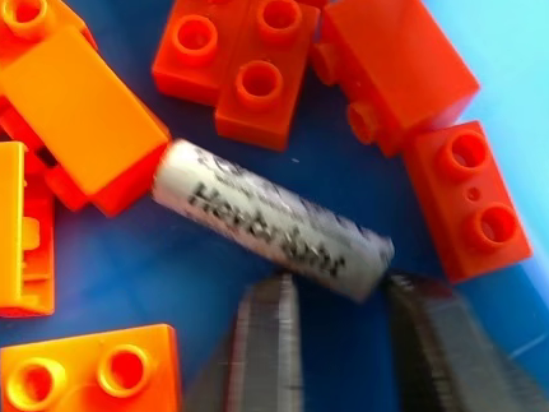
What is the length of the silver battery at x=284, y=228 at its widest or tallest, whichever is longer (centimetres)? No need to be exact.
5 centimetres.
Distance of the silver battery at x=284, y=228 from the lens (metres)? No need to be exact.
Approximately 0.09 metres.
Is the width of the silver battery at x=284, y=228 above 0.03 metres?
No.
